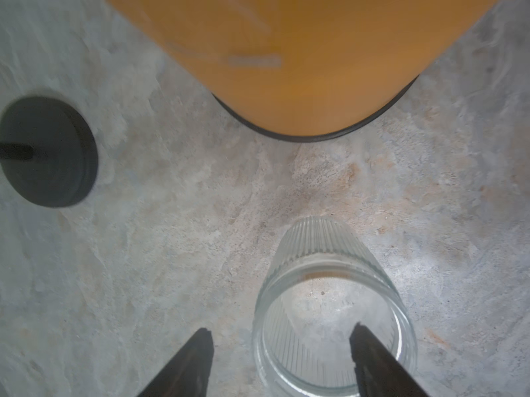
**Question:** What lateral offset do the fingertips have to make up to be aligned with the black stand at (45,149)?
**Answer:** 248mm to the left

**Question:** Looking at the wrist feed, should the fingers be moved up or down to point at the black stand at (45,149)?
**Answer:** up

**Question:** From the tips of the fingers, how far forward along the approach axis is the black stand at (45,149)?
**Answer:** 171mm

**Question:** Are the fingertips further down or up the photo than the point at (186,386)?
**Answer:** up

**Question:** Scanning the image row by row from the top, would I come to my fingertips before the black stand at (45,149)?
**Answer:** no

